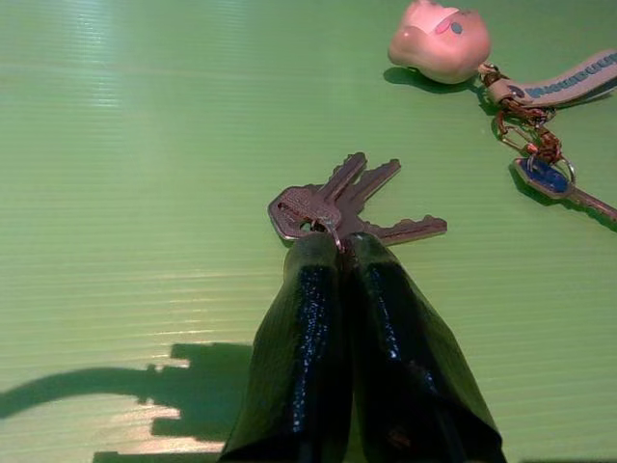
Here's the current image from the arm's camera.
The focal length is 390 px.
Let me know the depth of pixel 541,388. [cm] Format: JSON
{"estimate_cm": 11.1}
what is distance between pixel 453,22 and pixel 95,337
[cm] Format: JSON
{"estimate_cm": 18.4}
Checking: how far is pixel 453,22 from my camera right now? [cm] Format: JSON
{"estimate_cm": 17.1}
